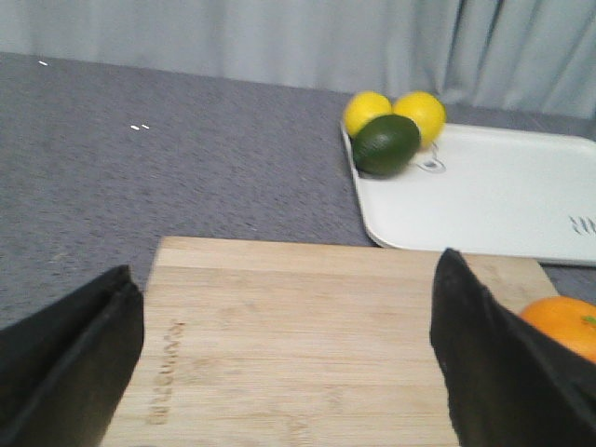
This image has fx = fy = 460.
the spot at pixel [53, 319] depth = 8 cm
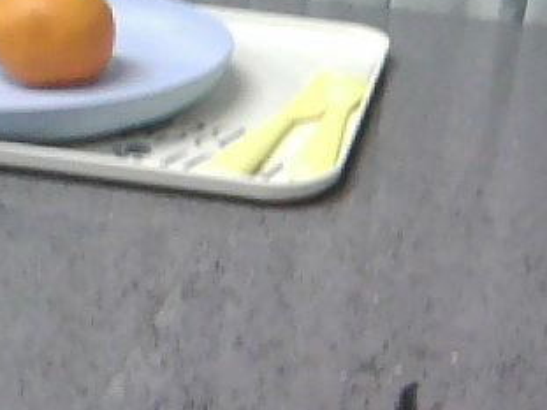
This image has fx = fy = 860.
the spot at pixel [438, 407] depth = 28 cm
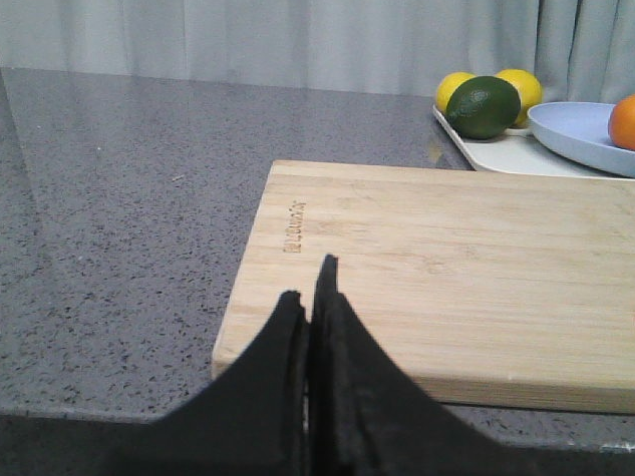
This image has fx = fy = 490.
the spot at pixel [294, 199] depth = 34 cm
